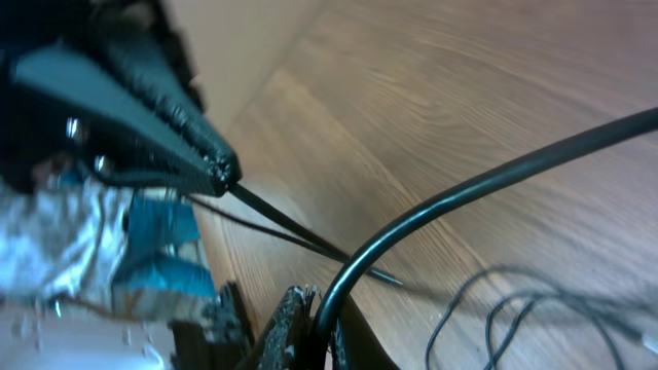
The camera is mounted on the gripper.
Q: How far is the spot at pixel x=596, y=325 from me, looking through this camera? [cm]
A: 31.0
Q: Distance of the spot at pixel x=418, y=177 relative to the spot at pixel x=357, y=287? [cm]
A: 18.4
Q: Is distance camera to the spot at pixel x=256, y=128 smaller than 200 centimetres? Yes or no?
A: Yes
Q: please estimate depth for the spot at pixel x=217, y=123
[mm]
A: 895
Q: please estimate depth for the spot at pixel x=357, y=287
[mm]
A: 485
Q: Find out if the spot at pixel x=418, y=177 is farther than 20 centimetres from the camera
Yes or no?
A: Yes
